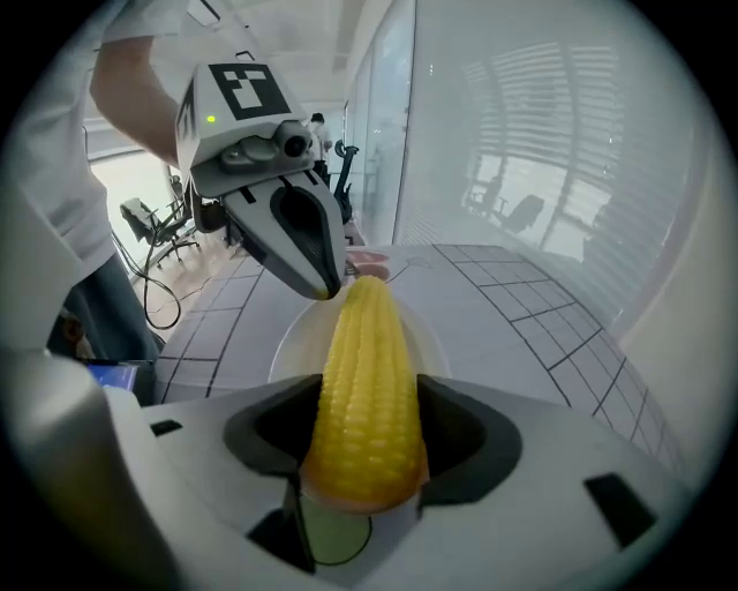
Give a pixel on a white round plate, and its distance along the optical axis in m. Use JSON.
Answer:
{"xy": [294, 335], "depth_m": 0.141}

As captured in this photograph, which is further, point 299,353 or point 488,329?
point 488,329

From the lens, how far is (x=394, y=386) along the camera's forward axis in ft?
0.250

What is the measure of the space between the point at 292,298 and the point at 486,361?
20.7 cm

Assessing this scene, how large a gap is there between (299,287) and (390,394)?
0.098 m

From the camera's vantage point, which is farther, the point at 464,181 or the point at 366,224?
the point at 366,224

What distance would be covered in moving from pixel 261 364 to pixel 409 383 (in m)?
0.118

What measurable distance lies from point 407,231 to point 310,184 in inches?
34.51

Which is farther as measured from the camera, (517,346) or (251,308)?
(251,308)

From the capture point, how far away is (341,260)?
0.143 metres

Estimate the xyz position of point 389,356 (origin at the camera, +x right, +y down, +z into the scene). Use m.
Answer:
(0.011, 0.034, 0.091)

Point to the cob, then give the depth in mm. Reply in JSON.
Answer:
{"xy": [367, 381], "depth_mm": 76}

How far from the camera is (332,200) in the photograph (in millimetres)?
149

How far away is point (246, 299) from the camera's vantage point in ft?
0.608

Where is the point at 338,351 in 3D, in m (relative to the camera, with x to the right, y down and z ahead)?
(-0.017, 0.033, 0.096)

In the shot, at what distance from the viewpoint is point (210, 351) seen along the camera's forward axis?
126 mm

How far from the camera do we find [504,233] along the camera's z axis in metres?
0.368

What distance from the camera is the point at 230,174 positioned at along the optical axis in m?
0.084

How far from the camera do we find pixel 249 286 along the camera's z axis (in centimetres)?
20.5
